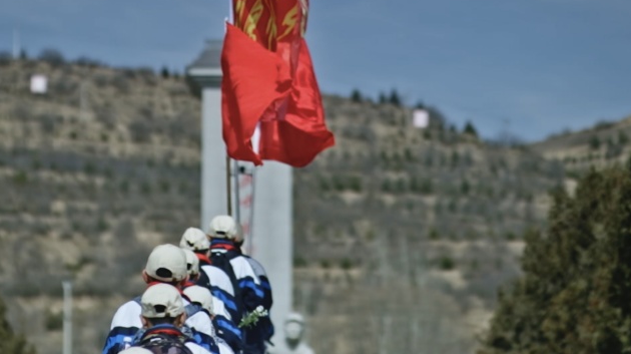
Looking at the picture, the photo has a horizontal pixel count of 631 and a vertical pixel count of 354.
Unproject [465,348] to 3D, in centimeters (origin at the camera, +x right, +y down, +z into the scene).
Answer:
(656, 751, 7986)

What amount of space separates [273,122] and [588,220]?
1714 cm

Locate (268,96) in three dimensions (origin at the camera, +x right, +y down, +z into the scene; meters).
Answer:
(-0.43, -0.73, 16.61)

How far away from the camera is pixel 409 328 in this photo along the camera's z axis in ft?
262

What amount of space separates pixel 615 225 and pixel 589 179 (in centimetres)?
769

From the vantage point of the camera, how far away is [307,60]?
679 inches

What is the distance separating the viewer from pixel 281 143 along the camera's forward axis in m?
16.9

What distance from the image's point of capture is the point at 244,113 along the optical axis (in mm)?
16442

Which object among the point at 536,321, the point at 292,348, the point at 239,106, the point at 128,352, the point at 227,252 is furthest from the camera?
the point at 536,321

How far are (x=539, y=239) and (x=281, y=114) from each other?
19925mm

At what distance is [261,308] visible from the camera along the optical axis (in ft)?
45.4

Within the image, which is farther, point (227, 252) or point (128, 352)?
point (227, 252)

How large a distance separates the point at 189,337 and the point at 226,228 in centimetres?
431

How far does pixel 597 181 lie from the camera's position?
34.1m

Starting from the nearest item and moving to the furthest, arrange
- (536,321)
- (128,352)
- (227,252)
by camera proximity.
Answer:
(128,352)
(227,252)
(536,321)

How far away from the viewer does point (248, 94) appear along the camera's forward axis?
54.5 ft

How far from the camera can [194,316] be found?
10.4 m

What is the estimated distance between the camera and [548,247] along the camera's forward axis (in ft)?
113

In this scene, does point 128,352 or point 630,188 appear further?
point 630,188

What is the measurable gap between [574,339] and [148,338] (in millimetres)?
21500

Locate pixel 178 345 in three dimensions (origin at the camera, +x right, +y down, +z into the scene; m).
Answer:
(-0.68, 0.84, 9.02)

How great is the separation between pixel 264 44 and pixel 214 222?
13.1 ft
